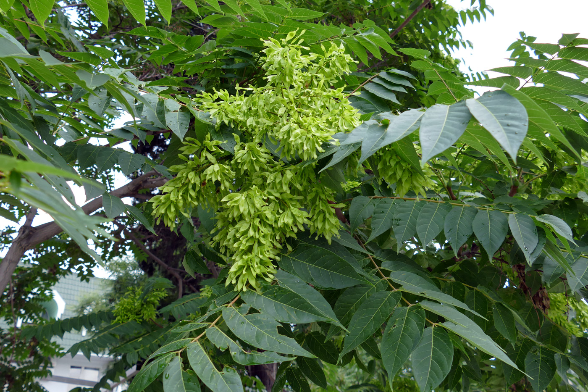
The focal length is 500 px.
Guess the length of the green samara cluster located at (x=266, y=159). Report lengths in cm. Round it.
~31 centimeters
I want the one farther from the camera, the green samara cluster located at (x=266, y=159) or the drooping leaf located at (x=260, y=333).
the green samara cluster
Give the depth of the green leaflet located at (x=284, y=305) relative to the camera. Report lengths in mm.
~538 millimeters
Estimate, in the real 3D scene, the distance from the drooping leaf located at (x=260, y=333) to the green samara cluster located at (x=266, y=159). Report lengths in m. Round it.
~0.22 meters
